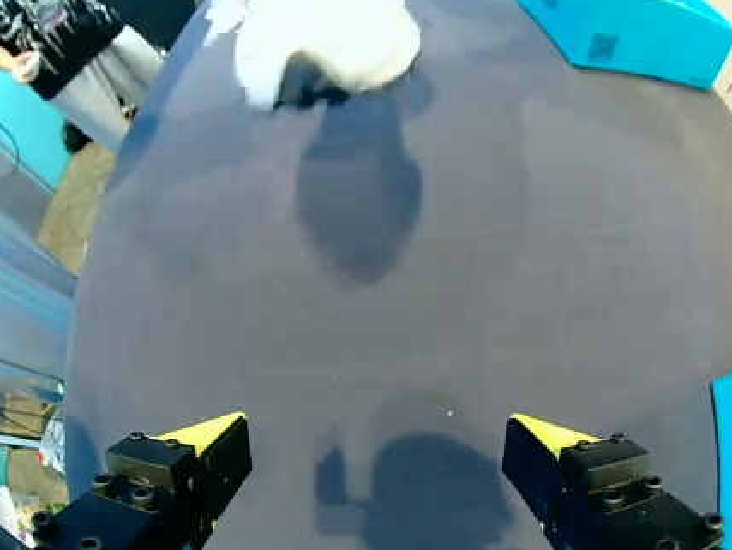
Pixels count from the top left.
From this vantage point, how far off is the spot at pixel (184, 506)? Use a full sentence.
The spot at pixel (184, 506) is at a depth of 0.061 metres.
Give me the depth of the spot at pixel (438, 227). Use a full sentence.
The spot at pixel (438, 227) appears at a camera distance of 0.290 metres.
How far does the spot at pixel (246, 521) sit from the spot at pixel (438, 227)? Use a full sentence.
The vector from the spot at pixel (438, 227) to the spot at pixel (246, 521) has a length of 0.282 metres.
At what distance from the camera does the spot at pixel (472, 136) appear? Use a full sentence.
The camera sees the spot at pixel (472, 136) at a depth of 0.325 metres.
